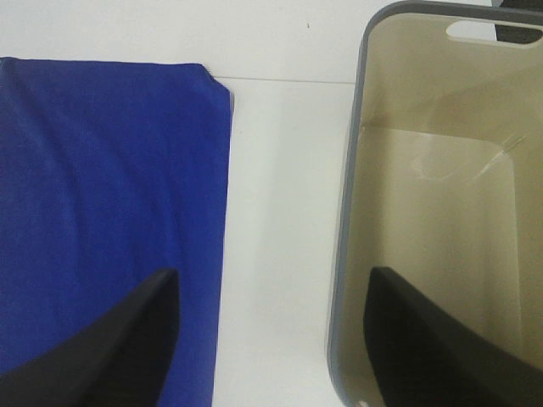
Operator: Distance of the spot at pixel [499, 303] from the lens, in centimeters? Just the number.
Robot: 49.8
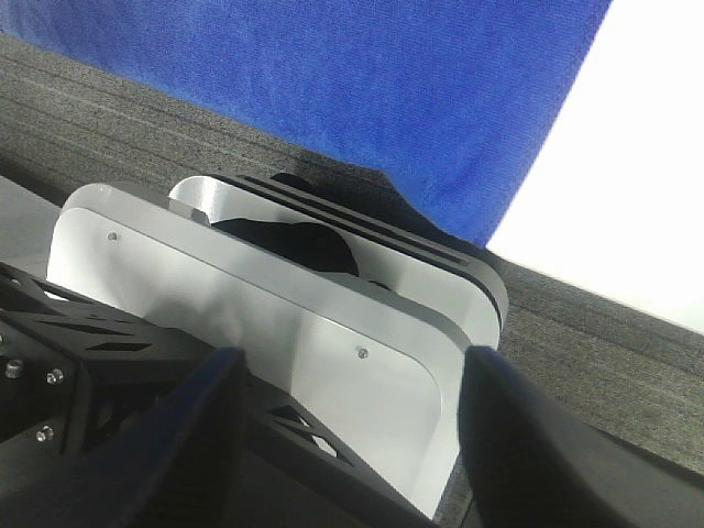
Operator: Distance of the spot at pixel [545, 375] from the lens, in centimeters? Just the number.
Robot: 108.8
